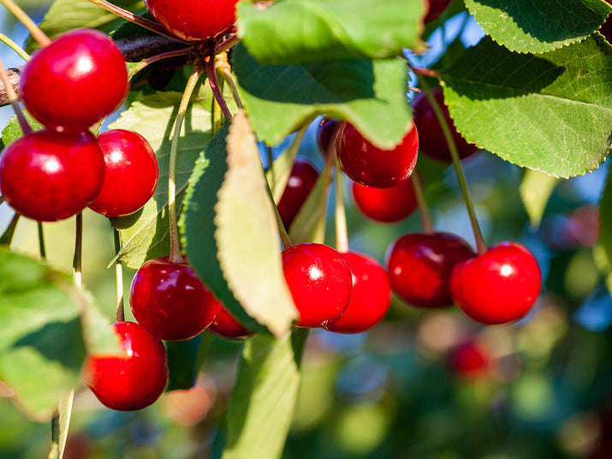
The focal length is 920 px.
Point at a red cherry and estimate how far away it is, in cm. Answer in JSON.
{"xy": [74, 80], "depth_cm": 17.6}
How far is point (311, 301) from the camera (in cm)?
20.4
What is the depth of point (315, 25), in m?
0.170
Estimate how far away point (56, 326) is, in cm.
18.0
